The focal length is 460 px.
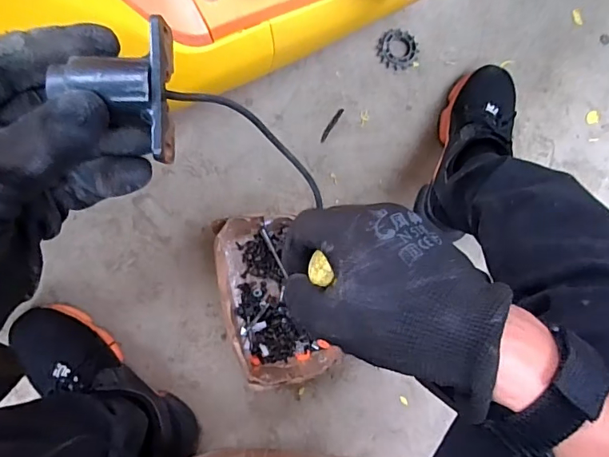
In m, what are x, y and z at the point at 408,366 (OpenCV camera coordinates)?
(0.048, 0.063, 0.209)

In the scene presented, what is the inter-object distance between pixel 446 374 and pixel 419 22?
673 mm

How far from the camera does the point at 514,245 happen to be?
1.316 feet

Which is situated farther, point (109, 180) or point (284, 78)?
point (284, 78)

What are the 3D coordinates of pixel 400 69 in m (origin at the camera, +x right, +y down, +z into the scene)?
(0.151, -0.251, 0.722)

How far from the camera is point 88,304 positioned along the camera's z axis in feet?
2.068

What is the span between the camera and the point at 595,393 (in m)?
0.186

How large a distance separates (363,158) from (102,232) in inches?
15.61

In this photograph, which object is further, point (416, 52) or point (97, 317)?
point (416, 52)

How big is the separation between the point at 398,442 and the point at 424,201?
1.144ft

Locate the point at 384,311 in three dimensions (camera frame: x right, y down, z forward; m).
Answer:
(0.037, 0.038, 0.211)

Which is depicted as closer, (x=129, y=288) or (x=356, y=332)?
(x=356, y=332)

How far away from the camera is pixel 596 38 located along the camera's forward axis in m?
0.772

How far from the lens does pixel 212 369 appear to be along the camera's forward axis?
2.106 feet

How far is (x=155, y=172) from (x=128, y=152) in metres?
0.480

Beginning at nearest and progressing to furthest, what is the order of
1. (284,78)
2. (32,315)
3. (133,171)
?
(133,171)
(32,315)
(284,78)

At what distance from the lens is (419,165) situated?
0.710 meters

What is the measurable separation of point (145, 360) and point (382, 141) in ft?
1.552

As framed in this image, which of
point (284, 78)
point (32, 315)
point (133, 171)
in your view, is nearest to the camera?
point (133, 171)

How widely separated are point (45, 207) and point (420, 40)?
674mm

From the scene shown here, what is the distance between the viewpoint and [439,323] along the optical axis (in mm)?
202

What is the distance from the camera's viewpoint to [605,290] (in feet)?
0.959

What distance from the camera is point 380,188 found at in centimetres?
69.4
